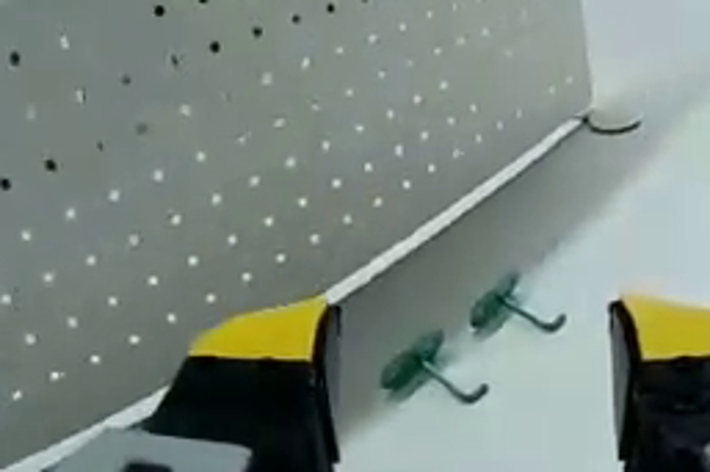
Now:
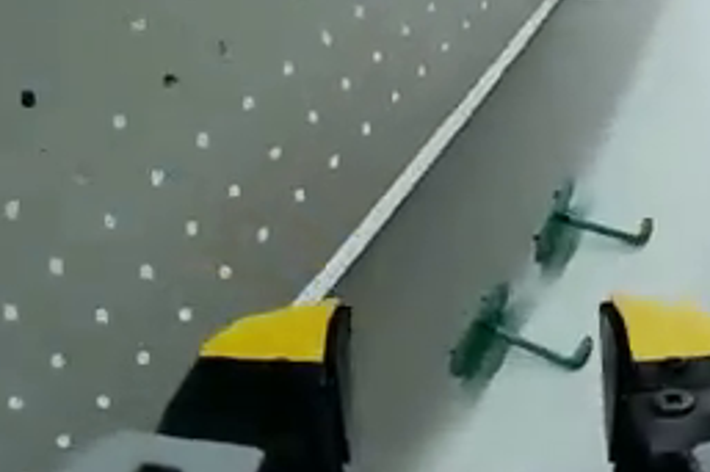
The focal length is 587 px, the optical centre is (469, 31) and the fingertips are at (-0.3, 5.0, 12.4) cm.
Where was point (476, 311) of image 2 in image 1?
[411, 344]
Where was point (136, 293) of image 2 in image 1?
[142, 293]
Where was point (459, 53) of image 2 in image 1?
[468, 160]
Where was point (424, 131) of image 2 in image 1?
[421, 216]
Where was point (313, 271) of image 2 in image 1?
[304, 297]
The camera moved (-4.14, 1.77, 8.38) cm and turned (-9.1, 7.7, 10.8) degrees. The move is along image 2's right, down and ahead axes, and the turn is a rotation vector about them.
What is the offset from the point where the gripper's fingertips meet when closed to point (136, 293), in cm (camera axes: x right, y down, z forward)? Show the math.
In image 1: (142, 293)
Lens distortion: too large to triangulate
Depth ≈ 17.3 cm
Right of the camera ≈ -12.2 cm
Down from the camera ≈ 9.6 cm
Offset = (right, down, depth) - fingertips = (-12.2, 9.6, 17.3) - (-0.3, 5.0, 12.4) = (-11.9, 4.6, 4.9) cm
If I closed now, would that point be between the fingertips? no
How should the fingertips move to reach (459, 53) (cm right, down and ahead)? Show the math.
In image 1: (468, 160)
Lens distortion: small
Corrected for the turn = (468, 160) rotated by (9.1, -7.7, -10.8) degrees = (405, 71)
Disparity in x = 405 - 459 = -54 px
Pixels from centre = 405 - 469 = -64 px
Depth = (focal length * move right - pixels from centre * move ahead) / disparity = (587 * (-4.14) - (-64) * 8.38) / (-54) = (-2430.18 - (-536.32)) / (-54) = -1893.86 / (-54) = 35.1 cm
Right of the camera = (x - centre x) * depth / focal length = (459 - 469) * 35.1 / 587 = -0.6 cm
Down from the camera = (y - centre y) * depth / focal length = (53 - 31) * 35.1 / 587 = 1.3 cm
Offset = (right, down, depth) - fingertips = (-0.6, 1.3, 35.1) - (-0.3, 5.0, 12.4) = (-0.3, -3.7, 22.7) cm
If I closed now, would that point be between the fingertips? no
